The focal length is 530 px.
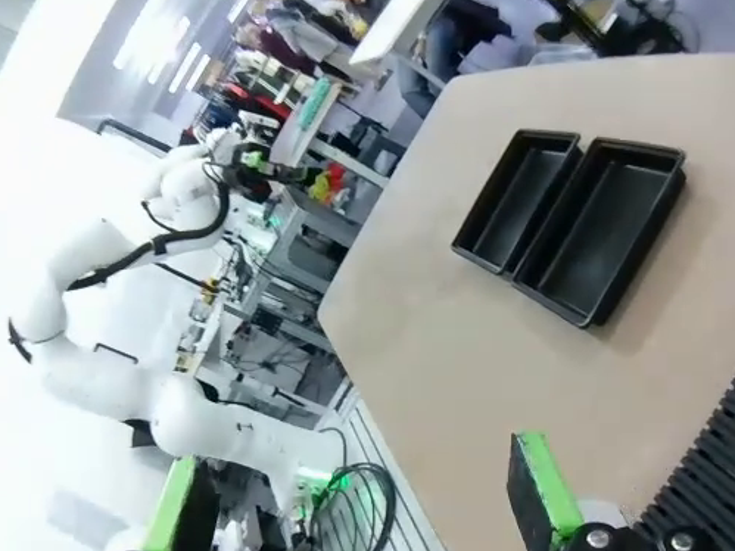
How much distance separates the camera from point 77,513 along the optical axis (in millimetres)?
1025

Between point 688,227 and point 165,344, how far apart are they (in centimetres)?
273.1

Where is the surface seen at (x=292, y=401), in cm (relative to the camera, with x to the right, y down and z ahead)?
(-47.4, 78.2, 323.2)

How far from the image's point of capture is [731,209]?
0.369m

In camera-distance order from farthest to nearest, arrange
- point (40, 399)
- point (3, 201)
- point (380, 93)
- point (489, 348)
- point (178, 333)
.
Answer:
point (380, 93) > point (3, 201) > point (40, 399) > point (178, 333) > point (489, 348)

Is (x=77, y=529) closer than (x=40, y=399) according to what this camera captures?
Yes

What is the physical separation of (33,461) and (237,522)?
252.8 cm

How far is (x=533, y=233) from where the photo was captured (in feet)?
1.865

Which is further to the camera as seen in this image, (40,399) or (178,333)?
(40,399)

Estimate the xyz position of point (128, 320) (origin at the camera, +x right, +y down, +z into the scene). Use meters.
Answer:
(-1.318, 0.230, 2.724)

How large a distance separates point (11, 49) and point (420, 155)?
14.046 feet

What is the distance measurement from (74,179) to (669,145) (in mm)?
4490

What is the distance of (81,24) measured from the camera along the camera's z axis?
3.576m

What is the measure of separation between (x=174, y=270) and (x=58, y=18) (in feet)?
8.601

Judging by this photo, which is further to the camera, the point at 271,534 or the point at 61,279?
the point at 271,534

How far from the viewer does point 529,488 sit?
0.112m

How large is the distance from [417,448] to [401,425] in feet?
0.188

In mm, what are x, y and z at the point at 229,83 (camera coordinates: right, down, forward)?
(-1141, -1592, 4096)

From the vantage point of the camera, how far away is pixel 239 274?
2.995 metres

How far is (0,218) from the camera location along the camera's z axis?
3.796 metres

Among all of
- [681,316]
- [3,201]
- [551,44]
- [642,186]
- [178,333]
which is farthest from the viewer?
[3,201]

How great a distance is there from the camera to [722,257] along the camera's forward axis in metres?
0.361

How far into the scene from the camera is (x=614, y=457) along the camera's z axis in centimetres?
37.0
